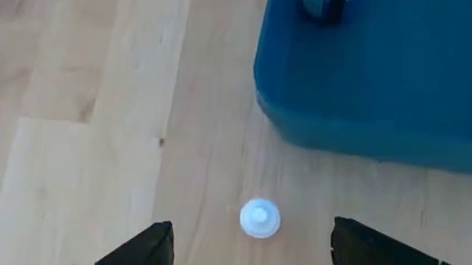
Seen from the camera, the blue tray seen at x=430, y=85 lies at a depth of 19.6cm.
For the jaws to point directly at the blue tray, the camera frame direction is up.
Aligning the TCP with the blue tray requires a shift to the right.
